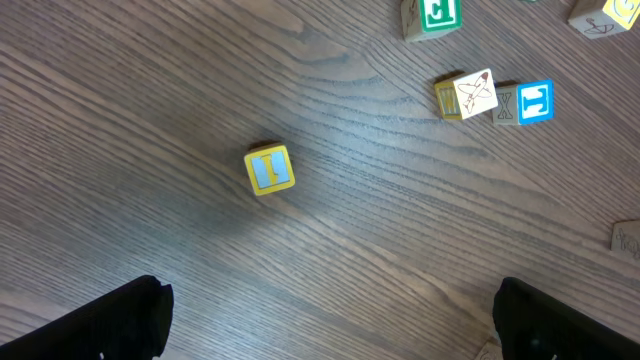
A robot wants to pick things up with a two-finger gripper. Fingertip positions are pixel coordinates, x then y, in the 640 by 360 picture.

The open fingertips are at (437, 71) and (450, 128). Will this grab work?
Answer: Yes

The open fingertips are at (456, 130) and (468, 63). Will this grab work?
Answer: Yes

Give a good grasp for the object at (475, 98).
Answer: [[450, 62], [458, 130]]

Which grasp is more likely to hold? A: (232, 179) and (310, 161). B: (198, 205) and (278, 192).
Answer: A

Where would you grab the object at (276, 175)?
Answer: [[237, 174], [302, 156]]

